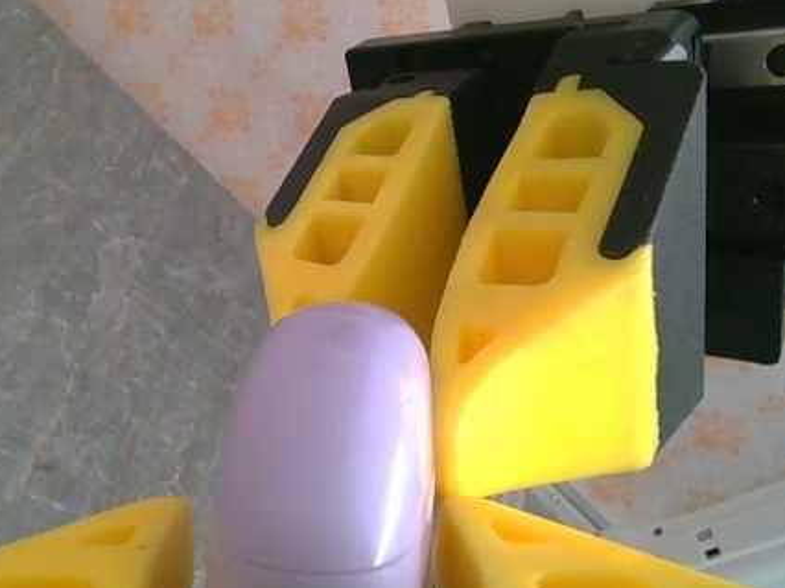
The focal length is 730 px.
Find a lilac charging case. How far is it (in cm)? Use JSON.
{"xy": [317, 583], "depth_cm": 6.8}
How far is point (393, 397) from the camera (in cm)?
7.7
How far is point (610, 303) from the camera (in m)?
0.088
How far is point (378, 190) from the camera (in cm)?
12.5
